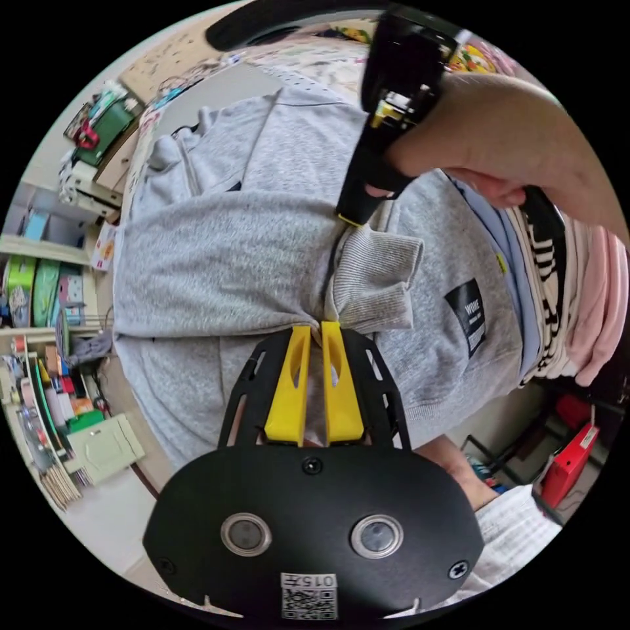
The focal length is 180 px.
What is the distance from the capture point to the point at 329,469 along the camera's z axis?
4.5cm

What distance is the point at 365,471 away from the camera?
0.044 metres
